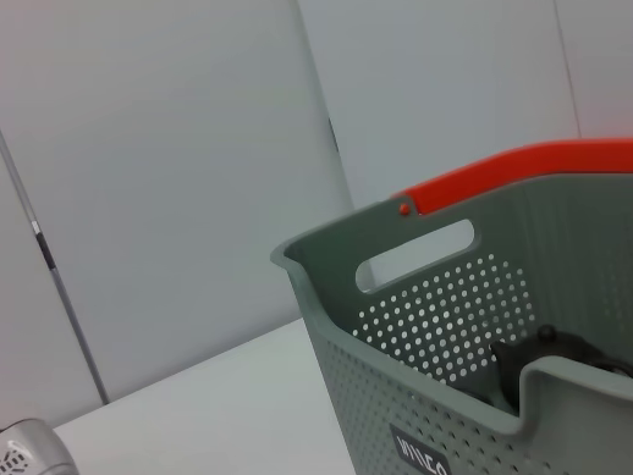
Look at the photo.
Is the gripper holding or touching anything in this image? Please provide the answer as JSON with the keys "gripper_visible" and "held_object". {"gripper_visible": false, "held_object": null}
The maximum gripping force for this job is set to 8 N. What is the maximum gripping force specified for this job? The maximum gripping force is 8 N.
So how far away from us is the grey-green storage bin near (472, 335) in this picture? About 0.618 meters.
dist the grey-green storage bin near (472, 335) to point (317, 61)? About 0.432 meters apart.
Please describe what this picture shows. The picture shows a perforated plastic basket with a dark object inside it, standing on a white surface in front of pale panels, with part of a silver-coloured object visible at the lower left.
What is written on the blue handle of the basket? The handle is red, not blue.
